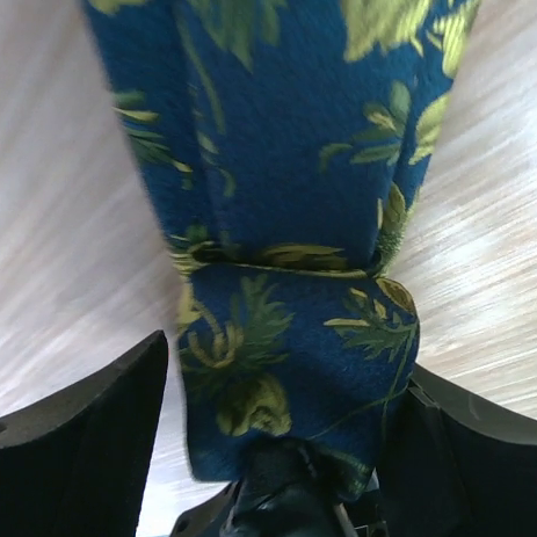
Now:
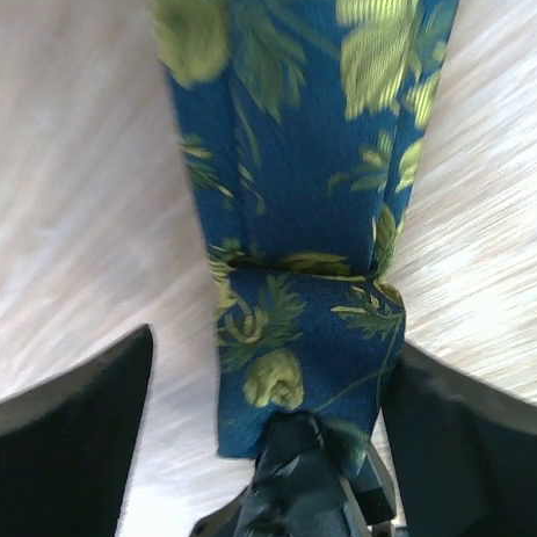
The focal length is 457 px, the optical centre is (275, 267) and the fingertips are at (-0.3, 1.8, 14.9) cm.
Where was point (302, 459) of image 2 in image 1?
[290, 492]
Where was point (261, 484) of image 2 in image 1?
[242, 518]
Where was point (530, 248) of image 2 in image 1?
out of view
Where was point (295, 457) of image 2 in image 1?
[281, 490]
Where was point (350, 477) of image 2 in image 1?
[348, 501]
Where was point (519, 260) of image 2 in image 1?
out of view
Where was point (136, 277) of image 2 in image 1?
[85, 272]
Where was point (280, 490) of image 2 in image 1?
[264, 527]
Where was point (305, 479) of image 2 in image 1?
[294, 514]
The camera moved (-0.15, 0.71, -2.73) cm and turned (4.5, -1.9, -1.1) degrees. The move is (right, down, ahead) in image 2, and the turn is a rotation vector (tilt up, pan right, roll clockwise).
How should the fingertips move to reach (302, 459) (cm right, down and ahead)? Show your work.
In image 1: (290, 492)
Lens distortion: small
Corrected for the turn = (290, 492) rotated by (-4.5, 1.9, 1.1) degrees = (301, 539)
Disparity in y = 539 − 459 = 80 px
Pixels from centre = 539 − 267 = 272 px
Depth = (focal length × move down − pixels from centre × move ahead) ÷ disparity = (457 × 0.71 − 272 × (-2.73)) ÷ 80 = (324.47 − (-742.56)) ÷ 80 = 1067.03 ÷ 80 = 13.3 cm
Right of the camera = (x − centre x) × depth ÷ focal length = (302 − 275) × 13.3 ÷ 457 = 0.8 cm
Down from the camera = (y − centre y) × depth ÷ focal length = (459 − 267) × 13.3 ÷ 457 = 5.6 cm
From the fingertips = (right, down, depth) − fingertips = (0.8, 5.6, 13.3) − (-0.3, 1.8, 14.9) = (1.1, 3.8, -1.6) cm
Between the fingers? maybe
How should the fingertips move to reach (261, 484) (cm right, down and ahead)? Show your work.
In image 1: (242, 518)
Lens distortion: small
Corrected for the turn = (242, 518) rotated by (-4.5, 1.9, 1.1) degrees = (251, 566)
Disparity in y = 566 − 484 = 82 px
Pixels from centre = 566 − 267 = 299 px
Depth = (focal length × move down − pixels from centre × move ahead) ÷ disparity = (457 × 0.71 − 299 × (-2.73)) ÷ 82 = (324.47 − (-816.27)) ÷ 82 = 1140.74 ÷ 82 = 13.9 cm
Right of the camera = (x − centre x) × depth ÷ focal length = (261 − 275) × 13.9 ÷ 457 = -0.4 cm
Down from the camera = (y − centre y) × depth ÷ focal length = (484 − 267) × 13.9 ÷ 457 = 6.6 cm
From the fingertips = (right, down, depth) − fingertips = (-0.4, 6.6, 13.9) − (-0.3, 1.8, 14.9) = (-0.1, 4.8, -1.0) cm
Between the fingers? no
